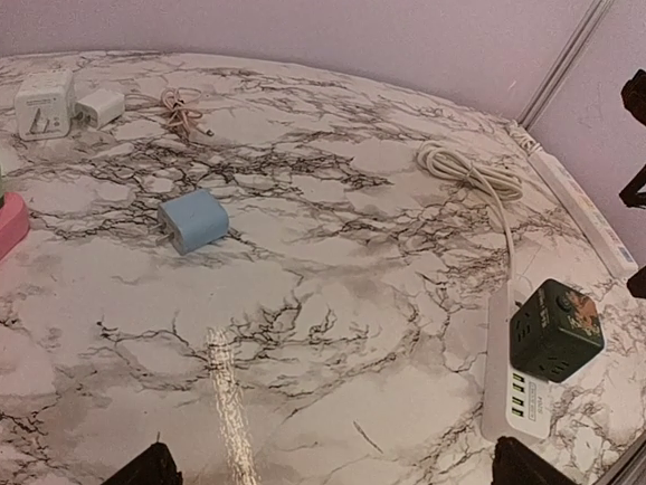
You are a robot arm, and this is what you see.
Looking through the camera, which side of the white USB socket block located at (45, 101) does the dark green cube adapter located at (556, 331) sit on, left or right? right
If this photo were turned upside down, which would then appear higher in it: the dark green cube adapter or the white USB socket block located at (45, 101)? the dark green cube adapter
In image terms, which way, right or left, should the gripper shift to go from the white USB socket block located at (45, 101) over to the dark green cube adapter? right
